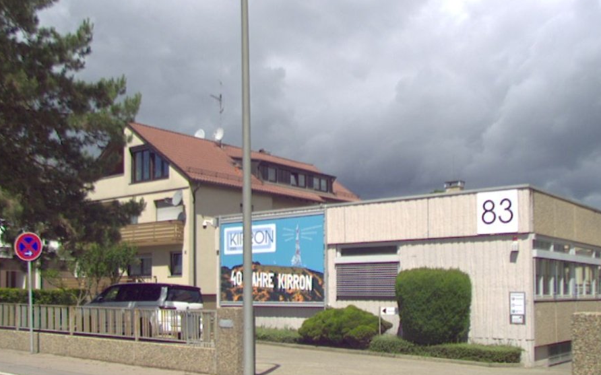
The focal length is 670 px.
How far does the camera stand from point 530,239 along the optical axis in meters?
19.3

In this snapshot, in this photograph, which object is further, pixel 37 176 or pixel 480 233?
pixel 480 233

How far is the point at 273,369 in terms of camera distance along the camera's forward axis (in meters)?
12.5

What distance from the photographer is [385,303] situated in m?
21.8

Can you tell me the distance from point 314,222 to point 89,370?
1314 centimetres

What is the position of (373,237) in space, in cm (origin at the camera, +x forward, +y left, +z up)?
(2230, -242, -164)

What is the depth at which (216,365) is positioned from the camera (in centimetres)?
1094

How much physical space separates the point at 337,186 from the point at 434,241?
26.0 m

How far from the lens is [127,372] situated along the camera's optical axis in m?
11.2

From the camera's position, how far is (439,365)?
16.6 meters

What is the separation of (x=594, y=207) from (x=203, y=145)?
72.9 feet

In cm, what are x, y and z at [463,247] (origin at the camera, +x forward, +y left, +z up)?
(2045, -494, -177)

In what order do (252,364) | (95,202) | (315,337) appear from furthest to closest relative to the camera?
(315,337) > (95,202) > (252,364)

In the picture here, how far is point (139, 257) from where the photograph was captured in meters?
35.1

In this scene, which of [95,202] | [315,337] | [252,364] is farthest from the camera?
[315,337]

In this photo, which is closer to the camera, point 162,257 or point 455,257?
point 455,257

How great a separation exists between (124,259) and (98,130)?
14.5m

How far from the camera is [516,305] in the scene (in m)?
19.3

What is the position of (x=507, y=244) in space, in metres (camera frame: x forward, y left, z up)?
(19.64, -5.98, -1.61)

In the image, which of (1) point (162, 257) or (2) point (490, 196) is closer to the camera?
(2) point (490, 196)

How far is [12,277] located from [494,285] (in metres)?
40.4

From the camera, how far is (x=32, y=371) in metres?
11.6

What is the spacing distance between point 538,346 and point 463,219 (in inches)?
165
